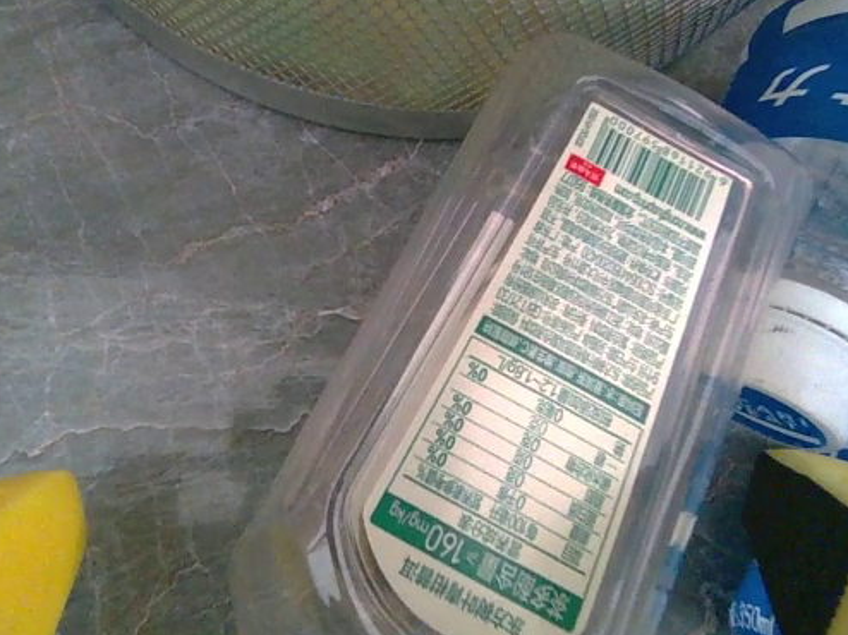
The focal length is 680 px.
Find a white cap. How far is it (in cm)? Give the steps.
Position in the image: (817, 352)
Edge pixels: (789, 406), (843, 301)
Span in the image = sqrt((843 - 789)**2 + (406 - 301)**2) = 118 px
Real span ~ 2.1 cm
Distance from the camera = focal length * real span / span in the image = 680 * 2.1 / 118 = 12.1 cm
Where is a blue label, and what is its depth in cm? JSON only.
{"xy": [761, 412], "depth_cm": 12.4}
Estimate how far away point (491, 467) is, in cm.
8.7
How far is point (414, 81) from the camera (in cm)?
13.4
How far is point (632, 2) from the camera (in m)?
0.114
